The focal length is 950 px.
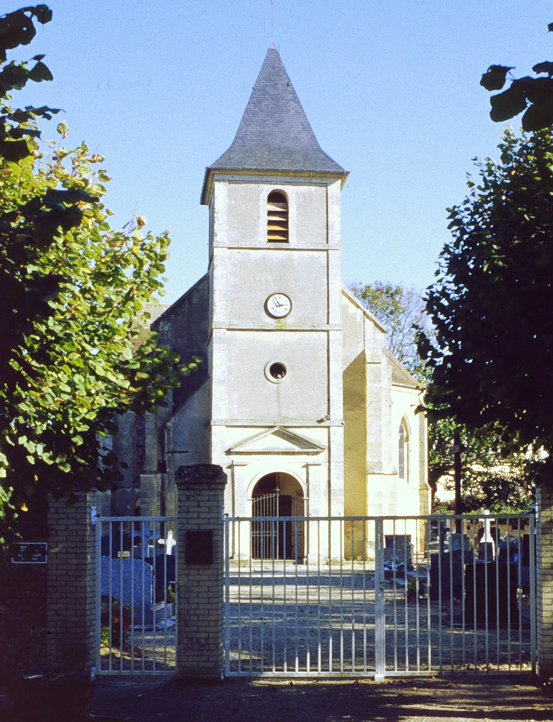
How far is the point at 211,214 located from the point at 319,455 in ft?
35.8

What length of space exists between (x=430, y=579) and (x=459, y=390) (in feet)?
13.1

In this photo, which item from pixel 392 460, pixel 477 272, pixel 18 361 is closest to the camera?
pixel 18 361

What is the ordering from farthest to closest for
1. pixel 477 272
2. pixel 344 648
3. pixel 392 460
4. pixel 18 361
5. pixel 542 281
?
pixel 392 460 > pixel 344 648 > pixel 477 272 > pixel 542 281 > pixel 18 361

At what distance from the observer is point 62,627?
1170 centimetres

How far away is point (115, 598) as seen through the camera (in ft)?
49.2

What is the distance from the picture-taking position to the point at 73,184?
989 cm

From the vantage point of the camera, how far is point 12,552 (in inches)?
386

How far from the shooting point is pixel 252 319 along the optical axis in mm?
35599

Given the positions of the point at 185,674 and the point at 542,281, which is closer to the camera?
the point at 542,281

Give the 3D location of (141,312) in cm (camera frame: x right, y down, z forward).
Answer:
(-161, -58, 1145)

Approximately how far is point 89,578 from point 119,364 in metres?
3.04

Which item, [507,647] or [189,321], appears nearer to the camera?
[507,647]

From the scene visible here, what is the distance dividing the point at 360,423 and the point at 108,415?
27753 mm

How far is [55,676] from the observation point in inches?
366

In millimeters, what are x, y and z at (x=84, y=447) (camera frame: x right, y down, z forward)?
(-1964, 882, 9740)

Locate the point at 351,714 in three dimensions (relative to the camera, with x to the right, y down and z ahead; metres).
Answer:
(0.78, 3.67, 9.74)

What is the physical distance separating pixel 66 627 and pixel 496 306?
657 cm

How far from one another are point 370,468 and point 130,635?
22937 millimetres

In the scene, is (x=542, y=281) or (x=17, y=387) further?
(x=542, y=281)

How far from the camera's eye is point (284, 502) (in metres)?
35.2

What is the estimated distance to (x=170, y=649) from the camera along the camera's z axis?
14742mm

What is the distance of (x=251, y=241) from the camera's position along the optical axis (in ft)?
119
